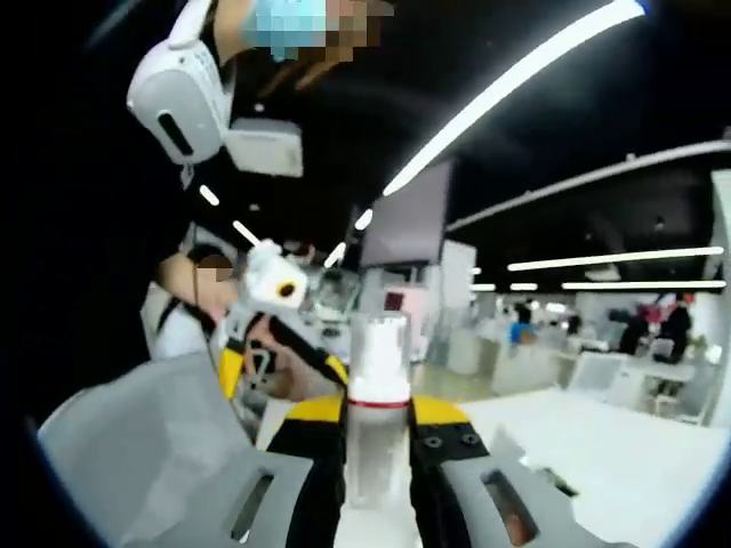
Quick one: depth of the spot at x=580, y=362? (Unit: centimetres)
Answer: Around 114 cm.
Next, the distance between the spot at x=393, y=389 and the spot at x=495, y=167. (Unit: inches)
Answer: Around 127 in.
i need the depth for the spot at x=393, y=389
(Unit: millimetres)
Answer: Around 97 mm.
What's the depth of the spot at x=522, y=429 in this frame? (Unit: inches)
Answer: Around 19 in.
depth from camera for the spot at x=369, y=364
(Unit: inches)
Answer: Around 4 in.
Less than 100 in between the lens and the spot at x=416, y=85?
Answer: Yes.
